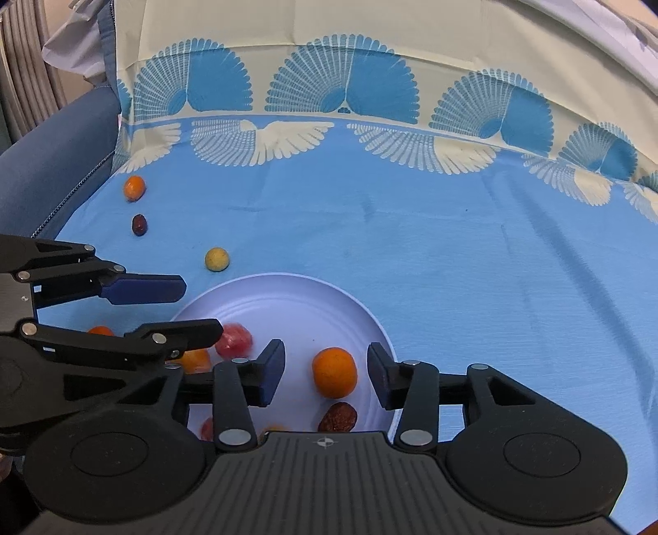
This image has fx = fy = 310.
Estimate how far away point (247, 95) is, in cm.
49.6
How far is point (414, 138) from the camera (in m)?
0.490
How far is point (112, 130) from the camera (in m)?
0.467
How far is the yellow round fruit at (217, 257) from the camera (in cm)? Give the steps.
Physical span ≈ 2.8 cm
Endpoints: (216, 272), (218, 246)
Span in the image = √((218 - 216)² + (272 - 246)²) = 26 px
Distance from the camera = focal length · physical span / span in the image = 310 · 2.8 / 26 = 33.4 cm
